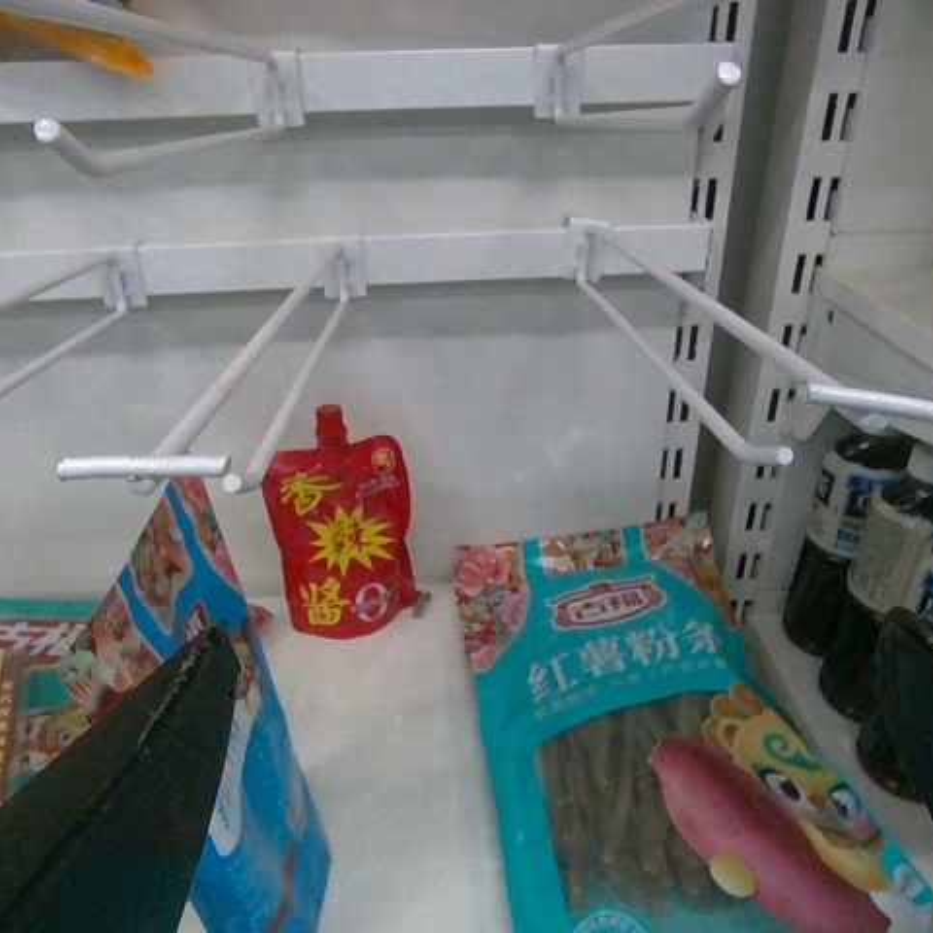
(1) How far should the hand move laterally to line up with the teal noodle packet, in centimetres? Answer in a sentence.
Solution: To line the gripper up with the teal noodle packet, it needs to move 9.2 cm right.
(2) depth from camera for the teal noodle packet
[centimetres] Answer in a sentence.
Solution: The depth at the teal noodle packet is 41.0 cm.
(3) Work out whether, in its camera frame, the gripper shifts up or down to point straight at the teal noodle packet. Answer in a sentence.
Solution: Per the wrist feed, pointing the jaws at the teal noodle packet needs a move down.
